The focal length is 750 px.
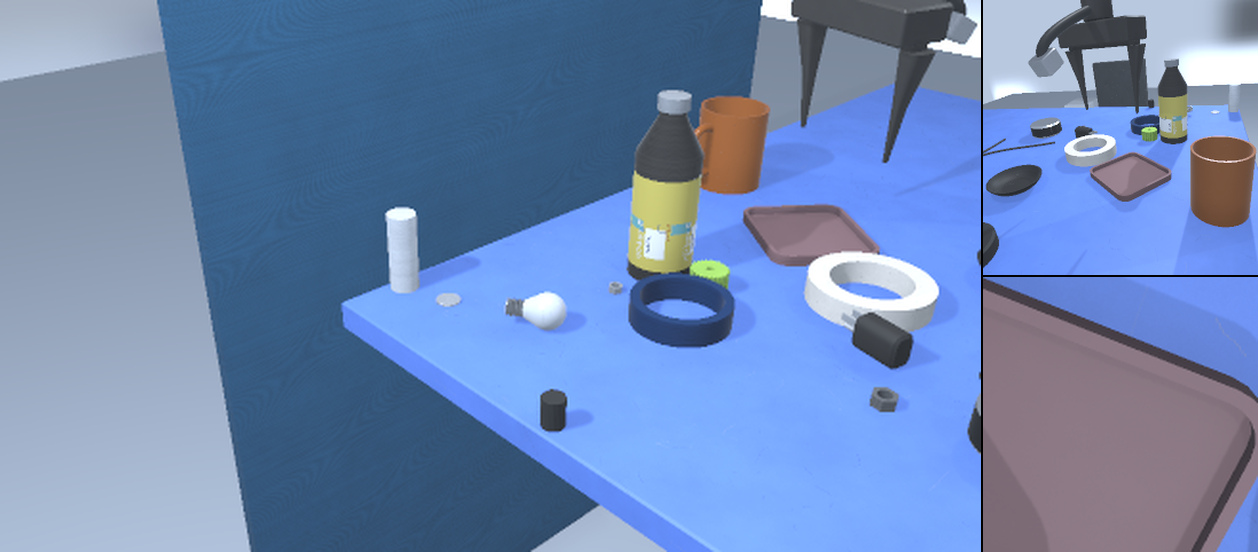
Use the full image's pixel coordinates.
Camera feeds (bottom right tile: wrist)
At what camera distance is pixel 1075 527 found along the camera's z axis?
0.768 ft

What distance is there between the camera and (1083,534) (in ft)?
0.771

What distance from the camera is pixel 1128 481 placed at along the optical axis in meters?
0.228

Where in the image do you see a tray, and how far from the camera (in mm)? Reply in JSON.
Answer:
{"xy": [1019, 472], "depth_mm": 227}

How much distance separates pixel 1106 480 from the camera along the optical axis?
0.748ft
